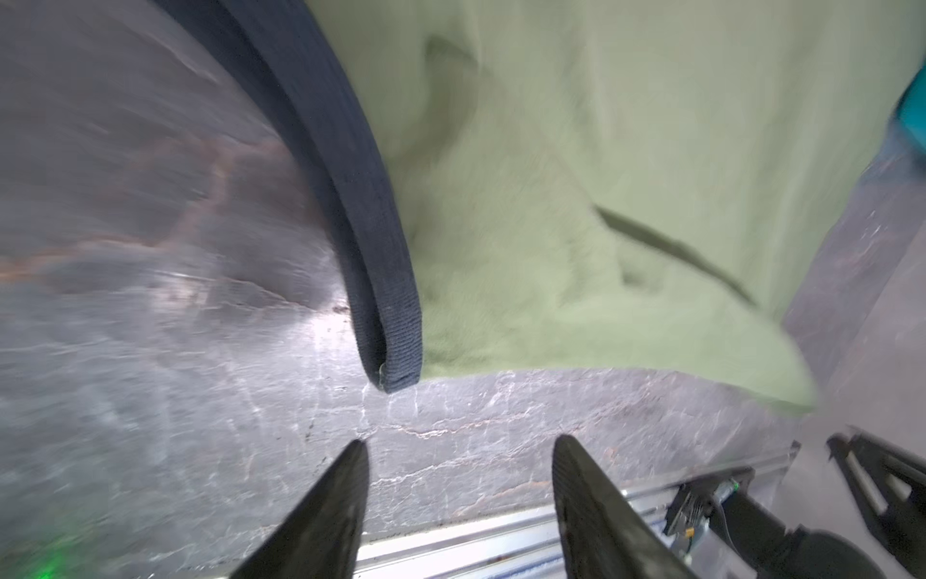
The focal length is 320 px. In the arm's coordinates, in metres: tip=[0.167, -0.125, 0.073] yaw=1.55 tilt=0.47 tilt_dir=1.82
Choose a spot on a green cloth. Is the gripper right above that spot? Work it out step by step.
Green cloth: pixel (570, 125)
Spot straight below the gripper: (403, 364)
Error right in the picture ≈ 0.088 m
Error up in the picture ≈ 0.092 m
Picture right, in the arm's axes = (cos(yaw), sin(yaw)) = (cos(1.55), sin(1.55)) = (0.021, 1.000)
Picture up, in the arm's axes = (-sin(yaw), cos(yaw)) = (-1.000, 0.021)
Move = error right × picture right + error up × picture up = 0.088 × (0.021, 1.000) + 0.092 × (-1.000, 0.021) = (-0.090, 0.090) m
Goal = tip + move = (0.167, -0.125) + (-0.090, 0.090) = (0.077, -0.035) m
Distance to move = √((-0.090)² + 0.090²) = 0.127 m
Lined up (within 0.02 m)? 0.127 ≥ 0.02, so no
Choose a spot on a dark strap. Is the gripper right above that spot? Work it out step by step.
Dark strap: pixel (265, 39)
Spot straight below the gripper: (403, 364)
Error right in the picture ≈ -0.033 m
Error up in the picture ≈ 0.108 m
Picture right, in the arm's axes = (cos(yaw), sin(yaw)) = (cos(1.55), sin(1.55)) = (0.021, 1.000)
Picture up, in the arm's axes = (-sin(yaw), cos(yaw)) = (-1.000, 0.021)
Move = error right × picture right + error up × picture up = -0.033 × (0.021, 1.000) + 0.108 × (-1.000, 0.021) = (-0.109, -0.031) m
Goal = tip + move = (0.167, -0.125) + (-0.109, -0.031) = (0.058, -0.156) m
Distance to move = √((-0.109)² + (-0.031)²) = 0.113 m
Lined up (within 0.02 m)? 0.113 ≥ 0.02, so no
